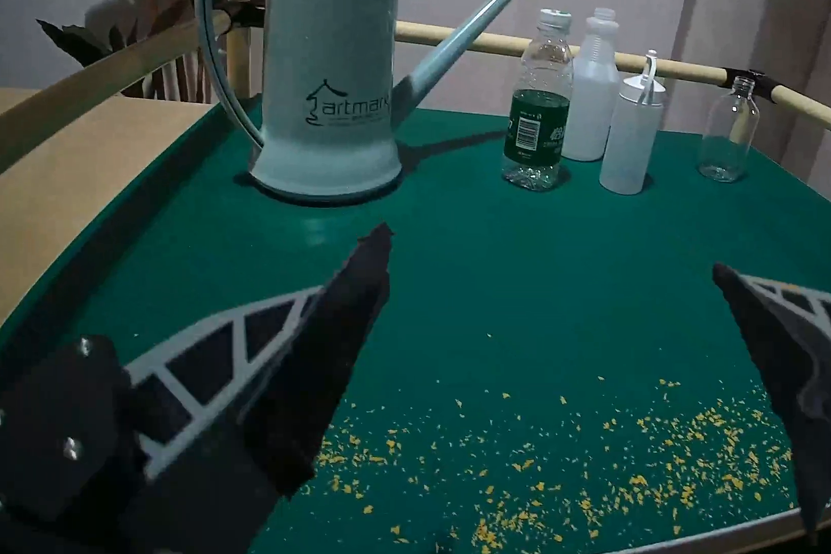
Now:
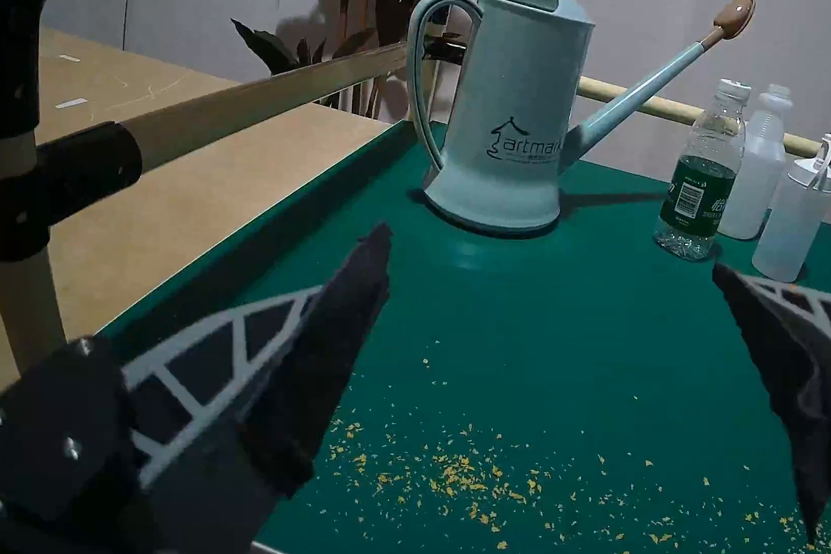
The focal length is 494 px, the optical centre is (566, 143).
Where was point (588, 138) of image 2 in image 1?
[419, 87]
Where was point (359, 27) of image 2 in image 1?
[170, 1]
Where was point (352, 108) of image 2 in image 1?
[178, 91]
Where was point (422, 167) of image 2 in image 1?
[245, 148]
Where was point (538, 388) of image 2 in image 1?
[391, 348]
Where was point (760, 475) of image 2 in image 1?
[616, 380]
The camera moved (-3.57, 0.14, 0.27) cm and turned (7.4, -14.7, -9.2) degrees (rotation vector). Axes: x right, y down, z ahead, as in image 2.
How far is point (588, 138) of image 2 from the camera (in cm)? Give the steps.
In image 1: (419, 87)
Lens distortion: small
Corrected for the turn = (419, 87) rotated by (-7.4, 14.7, 9.2) degrees = (555, 140)
Shift in x = 555 - 588 = -33 px
Pixels from centre = 555 - 566 = -11 px
Depth = (focal length × move right - pixels from centre × move ahead) / shift = (494 × (-3.57) - (-11) × 0.27) / (-33) = (-1763.58 - (-2.97)) / (-33) = -1760.61 / (-33) = 53.4 cm
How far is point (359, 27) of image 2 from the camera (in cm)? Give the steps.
In image 1: (170, 1)
Lens distortion: too large to triangulate
Depth by eye ≈ 136.2 cm
